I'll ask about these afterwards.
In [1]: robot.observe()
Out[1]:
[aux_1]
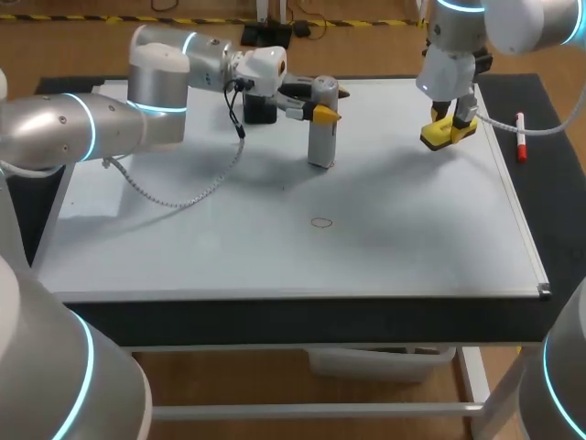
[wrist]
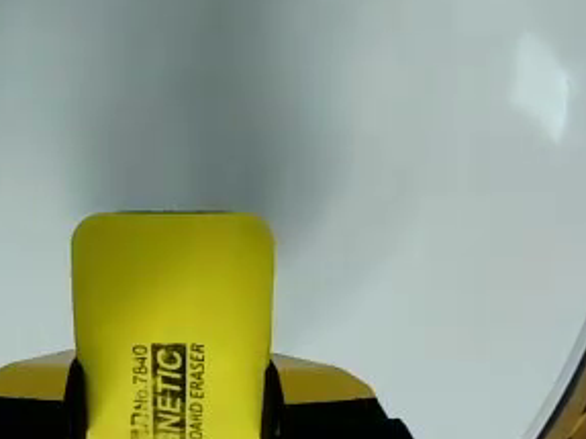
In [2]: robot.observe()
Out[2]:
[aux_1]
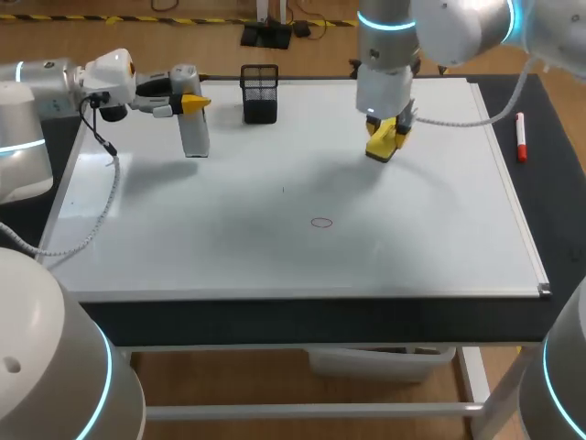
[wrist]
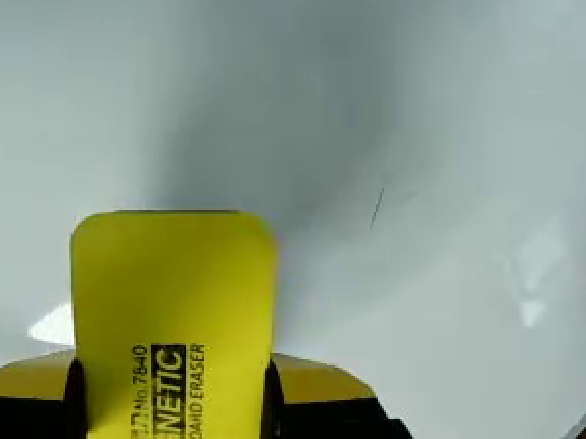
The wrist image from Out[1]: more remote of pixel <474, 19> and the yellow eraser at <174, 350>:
pixel <474, 19>
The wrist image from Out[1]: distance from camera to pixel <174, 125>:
0.171 m
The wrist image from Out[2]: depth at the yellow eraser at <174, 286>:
0.092 m
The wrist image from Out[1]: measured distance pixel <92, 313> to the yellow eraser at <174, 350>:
0.021 m
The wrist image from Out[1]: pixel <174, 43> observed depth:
0.168 m
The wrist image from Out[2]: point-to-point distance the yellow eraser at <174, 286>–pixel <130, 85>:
0.112 m
